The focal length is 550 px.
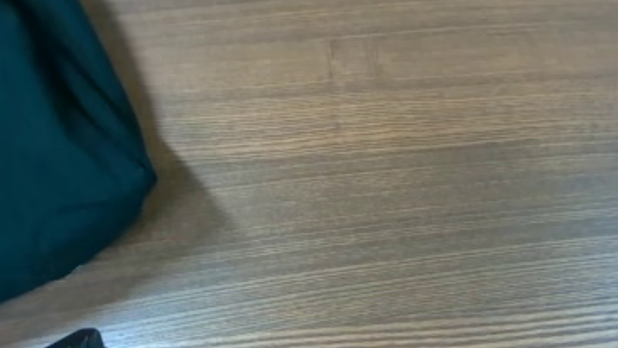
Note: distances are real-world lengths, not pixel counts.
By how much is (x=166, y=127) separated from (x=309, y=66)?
114 mm

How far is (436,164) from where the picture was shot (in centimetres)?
38.4

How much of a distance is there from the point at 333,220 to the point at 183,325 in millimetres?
112

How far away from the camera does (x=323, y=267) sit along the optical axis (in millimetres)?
355

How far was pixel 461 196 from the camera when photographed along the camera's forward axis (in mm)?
374

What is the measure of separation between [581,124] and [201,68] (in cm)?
29.2

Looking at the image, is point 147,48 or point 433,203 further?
point 147,48

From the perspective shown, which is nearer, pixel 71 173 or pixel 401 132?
pixel 71 173

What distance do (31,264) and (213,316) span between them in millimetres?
103

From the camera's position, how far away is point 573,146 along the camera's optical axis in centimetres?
39.0

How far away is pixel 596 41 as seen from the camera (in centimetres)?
43.1

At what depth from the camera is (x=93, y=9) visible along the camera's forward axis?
17.60 inches

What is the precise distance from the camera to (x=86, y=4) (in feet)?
1.48

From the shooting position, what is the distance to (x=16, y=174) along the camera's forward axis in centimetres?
30.2

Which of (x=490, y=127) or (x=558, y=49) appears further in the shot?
(x=558, y=49)

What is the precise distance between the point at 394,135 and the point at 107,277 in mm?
210

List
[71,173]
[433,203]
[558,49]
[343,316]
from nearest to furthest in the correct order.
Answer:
[71,173] < [343,316] < [433,203] < [558,49]

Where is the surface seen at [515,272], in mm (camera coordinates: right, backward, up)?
(137, -350, -66)

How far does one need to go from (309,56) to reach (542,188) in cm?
20.1

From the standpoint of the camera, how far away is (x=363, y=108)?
40.5 centimetres

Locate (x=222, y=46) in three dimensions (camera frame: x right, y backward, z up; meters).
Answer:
(-0.065, -0.431, 0.098)

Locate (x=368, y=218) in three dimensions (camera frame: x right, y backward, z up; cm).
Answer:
(4.1, -36.8, -3.0)

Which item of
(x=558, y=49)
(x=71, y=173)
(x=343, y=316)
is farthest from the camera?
(x=558, y=49)
